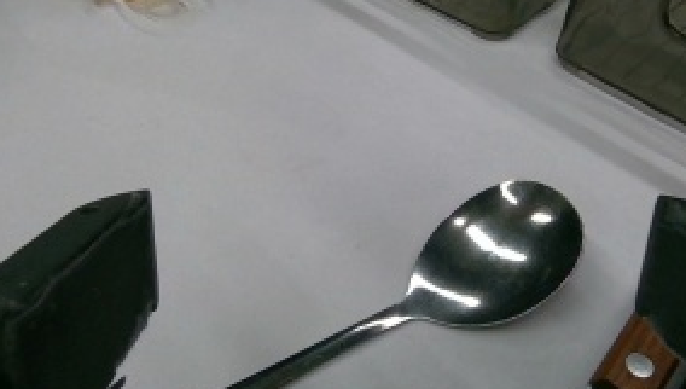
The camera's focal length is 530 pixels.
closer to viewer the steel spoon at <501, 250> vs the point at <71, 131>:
The steel spoon at <501, 250>
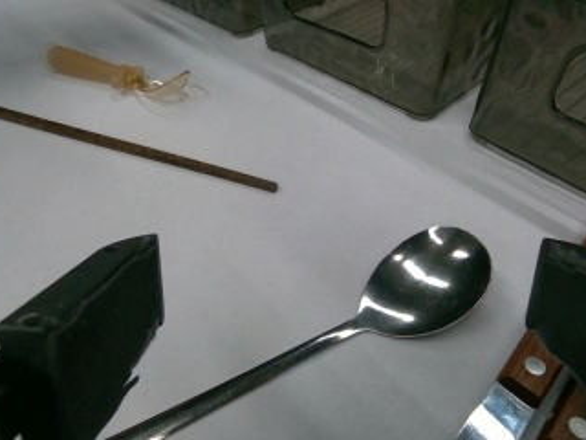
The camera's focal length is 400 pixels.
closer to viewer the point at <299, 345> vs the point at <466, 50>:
The point at <299, 345>
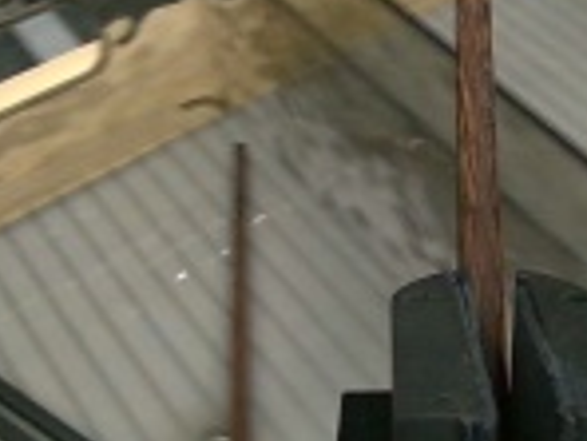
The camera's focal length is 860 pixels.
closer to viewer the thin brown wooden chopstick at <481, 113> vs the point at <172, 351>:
The thin brown wooden chopstick at <481, 113>
